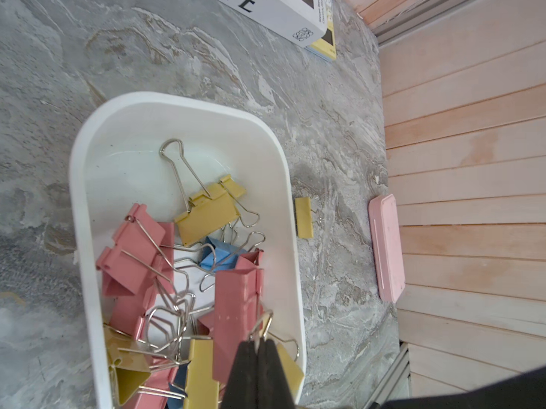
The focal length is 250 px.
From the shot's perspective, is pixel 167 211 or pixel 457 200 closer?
pixel 167 211

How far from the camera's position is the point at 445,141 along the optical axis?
23.01 inches

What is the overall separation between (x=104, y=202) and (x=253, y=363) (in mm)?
152

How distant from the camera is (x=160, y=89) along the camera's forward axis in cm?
20.6

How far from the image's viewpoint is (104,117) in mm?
119

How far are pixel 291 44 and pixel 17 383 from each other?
40.6 centimetres

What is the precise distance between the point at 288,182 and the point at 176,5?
0.179 metres

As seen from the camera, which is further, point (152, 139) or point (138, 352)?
point (152, 139)

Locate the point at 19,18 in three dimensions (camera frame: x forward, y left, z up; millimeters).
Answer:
(142, 153, 106)

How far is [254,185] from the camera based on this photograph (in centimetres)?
23.5

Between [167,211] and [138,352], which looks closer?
[138,352]

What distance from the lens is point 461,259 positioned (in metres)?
0.583

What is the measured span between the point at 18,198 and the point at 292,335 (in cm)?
22.1

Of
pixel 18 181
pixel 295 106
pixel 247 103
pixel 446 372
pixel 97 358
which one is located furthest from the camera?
pixel 446 372

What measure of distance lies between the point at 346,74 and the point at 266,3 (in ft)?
0.813

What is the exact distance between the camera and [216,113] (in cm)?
17.4

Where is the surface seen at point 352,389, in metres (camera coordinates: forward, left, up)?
(0.434, -0.132, -0.293)

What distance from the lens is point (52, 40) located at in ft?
0.505

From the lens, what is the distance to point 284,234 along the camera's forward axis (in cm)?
22.4

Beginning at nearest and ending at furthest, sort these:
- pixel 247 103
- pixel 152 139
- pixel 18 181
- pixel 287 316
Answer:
1. pixel 18 181
2. pixel 152 139
3. pixel 287 316
4. pixel 247 103

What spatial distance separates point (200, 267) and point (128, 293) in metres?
0.073

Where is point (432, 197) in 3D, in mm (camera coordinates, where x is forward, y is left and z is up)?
(608, -365, 15)

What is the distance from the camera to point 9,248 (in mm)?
135
